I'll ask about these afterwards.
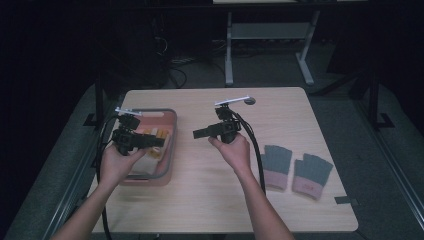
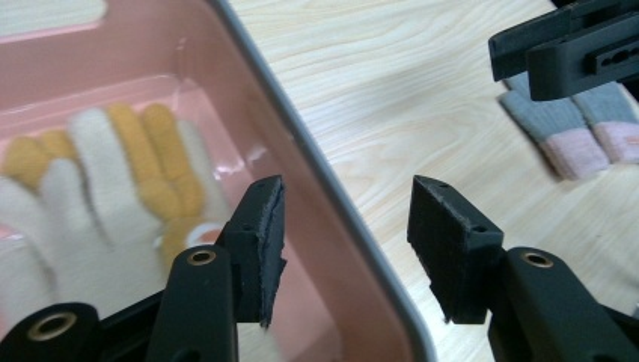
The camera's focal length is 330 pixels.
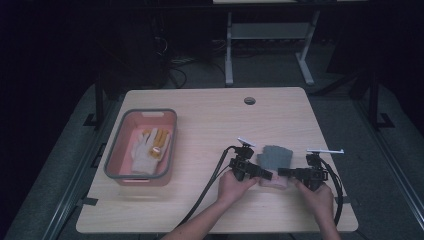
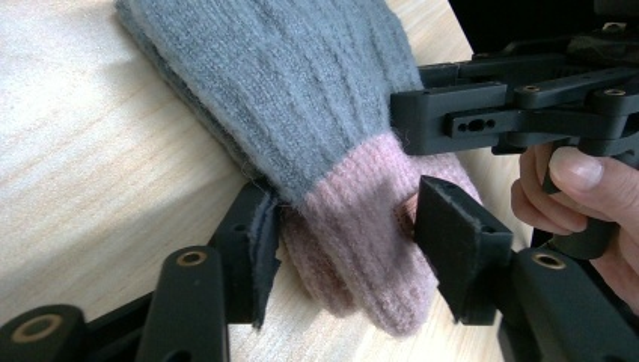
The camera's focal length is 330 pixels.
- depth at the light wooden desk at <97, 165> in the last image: 8.3 cm
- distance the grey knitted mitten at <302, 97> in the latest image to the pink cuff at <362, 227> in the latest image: 4.5 cm
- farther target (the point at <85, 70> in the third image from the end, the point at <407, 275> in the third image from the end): the point at <407, 275> in the third image from the end
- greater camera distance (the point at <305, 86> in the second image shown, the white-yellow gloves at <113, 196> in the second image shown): the point at <305, 86> in the second image shown
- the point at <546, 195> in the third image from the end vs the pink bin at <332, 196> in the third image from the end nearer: the pink bin at <332, 196> in the third image from the end
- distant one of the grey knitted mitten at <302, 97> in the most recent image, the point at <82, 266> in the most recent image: the grey knitted mitten at <302, 97> in the most recent image
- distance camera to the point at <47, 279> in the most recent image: 7.2 cm
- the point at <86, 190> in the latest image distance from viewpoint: 8.0 cm
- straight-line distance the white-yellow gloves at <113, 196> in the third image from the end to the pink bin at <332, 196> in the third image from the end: 11.8 cm
